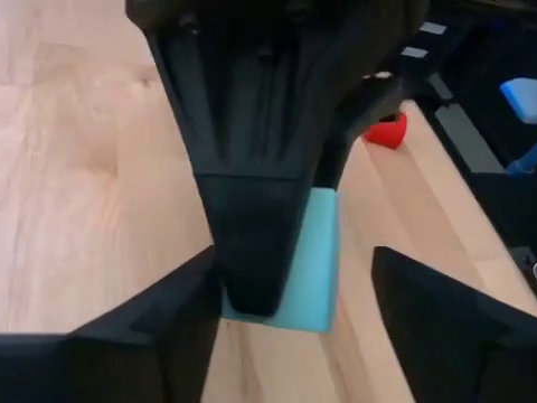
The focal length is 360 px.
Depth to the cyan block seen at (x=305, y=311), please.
From the look of it, the cyan block seen at (x=305, y=311) is 93 millimeters from the camera.

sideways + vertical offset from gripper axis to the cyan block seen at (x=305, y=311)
Centering the claw on the cyan block seen at (x=305, y=311) means moving it 0 millimeters to the right and 2 millimeters down.

